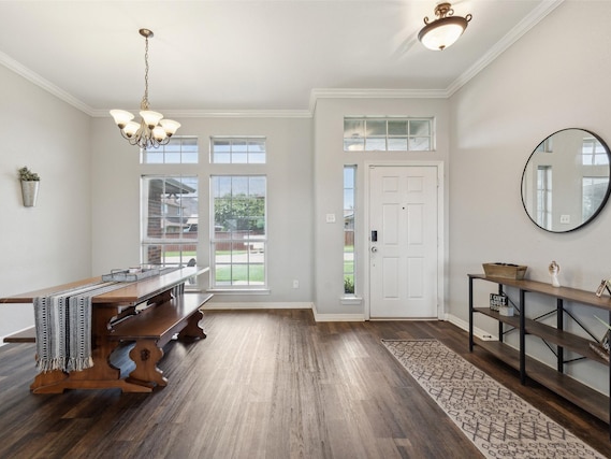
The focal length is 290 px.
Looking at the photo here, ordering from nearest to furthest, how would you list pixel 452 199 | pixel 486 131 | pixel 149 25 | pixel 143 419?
pixel 143 419
pixel 149 25
pixel 486 131
pixel 452 199

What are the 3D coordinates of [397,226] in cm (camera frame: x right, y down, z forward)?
(119, -4, 380)

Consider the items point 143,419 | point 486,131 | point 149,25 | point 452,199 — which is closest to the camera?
point 143,419

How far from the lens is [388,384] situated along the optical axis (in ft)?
7.34

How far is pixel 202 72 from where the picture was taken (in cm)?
319

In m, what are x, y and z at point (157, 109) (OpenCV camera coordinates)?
(-2.17, -1.76, 4.09)

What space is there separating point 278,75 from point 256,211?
1.88 meters

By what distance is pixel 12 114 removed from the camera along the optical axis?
9.63 ft

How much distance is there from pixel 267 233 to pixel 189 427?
9.35ft

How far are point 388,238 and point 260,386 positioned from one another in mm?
2410

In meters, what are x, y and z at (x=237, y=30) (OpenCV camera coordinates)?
(-0.61, -1.78, 2.55)

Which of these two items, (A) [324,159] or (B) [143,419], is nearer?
(B) [143,419]

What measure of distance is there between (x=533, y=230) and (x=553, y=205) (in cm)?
29

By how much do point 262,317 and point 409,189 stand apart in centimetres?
257

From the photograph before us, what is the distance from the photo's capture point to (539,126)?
2.50 metres

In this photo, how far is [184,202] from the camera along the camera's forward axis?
4.27 metres

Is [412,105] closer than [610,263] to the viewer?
No

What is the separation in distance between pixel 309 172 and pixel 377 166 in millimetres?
1035

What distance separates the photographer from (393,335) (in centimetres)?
326

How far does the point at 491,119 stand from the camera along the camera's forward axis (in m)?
3.07

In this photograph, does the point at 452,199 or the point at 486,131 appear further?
the point at 452,199

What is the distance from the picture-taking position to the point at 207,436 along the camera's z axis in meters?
1.62

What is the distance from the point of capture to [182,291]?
10.4 feet
